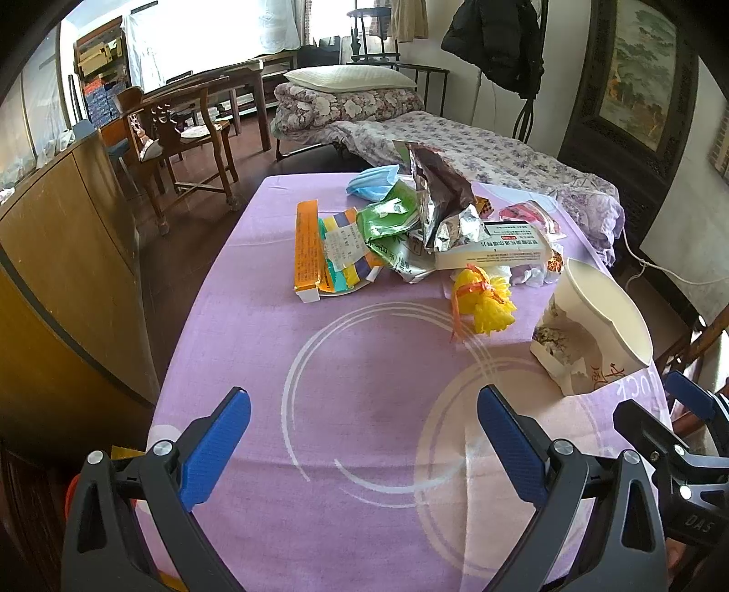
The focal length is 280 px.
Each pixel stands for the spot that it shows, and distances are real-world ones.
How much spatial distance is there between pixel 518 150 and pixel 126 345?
162.2 centimetres

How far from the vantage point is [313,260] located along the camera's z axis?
22.2 centimetres

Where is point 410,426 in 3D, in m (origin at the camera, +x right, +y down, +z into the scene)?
(0.028, 0.074, 0.166)

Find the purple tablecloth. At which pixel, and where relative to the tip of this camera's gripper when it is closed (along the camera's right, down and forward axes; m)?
(255, 364), offset (-0.080, 0.005, 0.060)

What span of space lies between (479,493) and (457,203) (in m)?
0.200

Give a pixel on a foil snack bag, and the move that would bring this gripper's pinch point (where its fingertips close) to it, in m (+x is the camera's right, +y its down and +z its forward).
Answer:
(440, 201), offset (0.055, -0.115, 0.059)

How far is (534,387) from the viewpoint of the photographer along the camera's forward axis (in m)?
0.179

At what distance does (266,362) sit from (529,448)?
175 millimetres

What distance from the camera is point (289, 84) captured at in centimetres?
109.6

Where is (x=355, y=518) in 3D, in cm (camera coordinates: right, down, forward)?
(-0.6, 12.1, 13.0)

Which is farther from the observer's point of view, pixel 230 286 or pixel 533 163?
pixel 533 163

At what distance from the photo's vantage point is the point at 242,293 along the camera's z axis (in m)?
0.232

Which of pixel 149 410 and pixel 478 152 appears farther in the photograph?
pixel 478 152

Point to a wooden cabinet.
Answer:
[59, 255]

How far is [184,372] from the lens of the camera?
18.2cm

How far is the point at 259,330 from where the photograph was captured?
0.687ft

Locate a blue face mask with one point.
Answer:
(372, 182)

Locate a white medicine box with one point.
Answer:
[492,251]

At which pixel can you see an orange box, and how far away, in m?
(306, 246), 0.230 m

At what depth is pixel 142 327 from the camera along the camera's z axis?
0.757m

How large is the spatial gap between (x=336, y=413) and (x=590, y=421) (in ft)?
0.656

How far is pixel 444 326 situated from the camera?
0.213 m

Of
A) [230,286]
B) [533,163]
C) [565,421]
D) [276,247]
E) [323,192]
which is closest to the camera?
[565,421]
